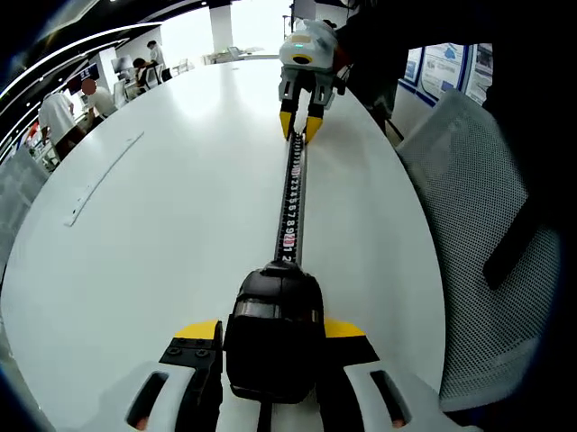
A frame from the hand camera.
<question>Which is farther out, point (187,183) or point (418,269)?</question>
<answer>point (187,183)</answer>
<question>Which is farther out, point (171,334) or the black tape measure case at (272,307)?</question>
<answer>point (171,334)</answer>
<question>Which is farther out, point (325,112) or point (338,184)?</question>
<answer>point (325,112)</answer>
<question>Along the viewing direction, how far away is point (435,208)?</question>
<answer>around 22.8 centimetres</answer>
<question>Work out how far point (375,180) is from the camera's viewpoint.</question>
<answer>around 25.1 centimetres</answer>
<question>Please compute the straight-line distance between point (375,180) and the black tape measure case at (272,307).</question>
<answer>around 25.0 centimetres</answer>
<question>Please estimate how far point (435,208) lies from point (338,184).</question>
<answer>around 17.4 centimetres</answer>
<question>What's the length of the vector from point (171,334) to point (325,112)?</question>
<answer>around 49.7 centimetres</answer>
